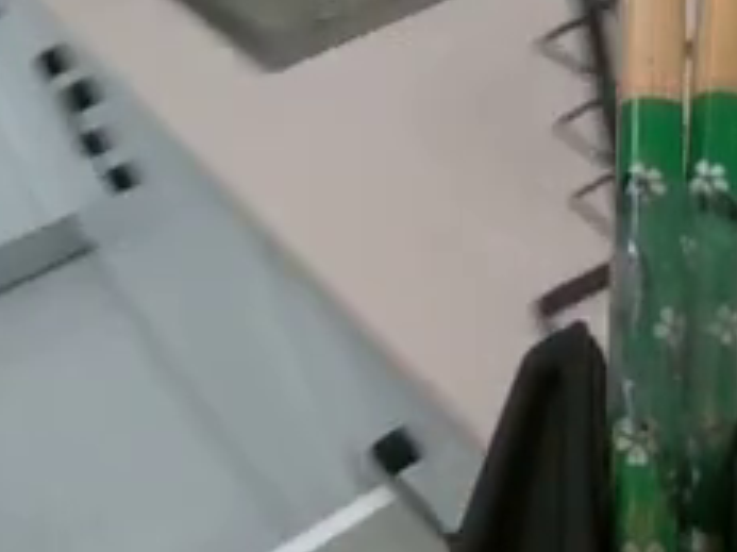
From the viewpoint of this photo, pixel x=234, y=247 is 72.2 cm away.
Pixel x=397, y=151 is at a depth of 55.3 cm.
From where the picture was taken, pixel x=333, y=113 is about 60.0 cm away.
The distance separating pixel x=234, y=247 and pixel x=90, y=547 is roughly 87.1 cm.
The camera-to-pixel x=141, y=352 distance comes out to 172.7 cm.
